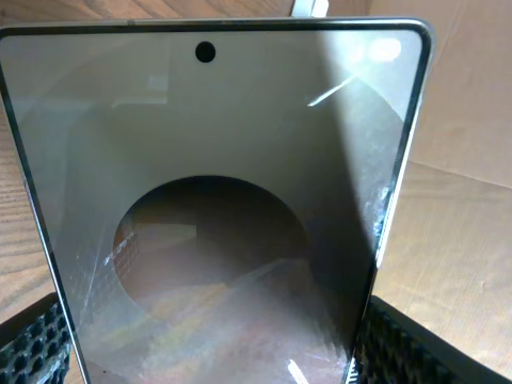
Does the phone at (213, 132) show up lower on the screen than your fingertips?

no

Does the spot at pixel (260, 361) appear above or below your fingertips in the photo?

below

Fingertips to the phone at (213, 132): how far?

5.2 cm

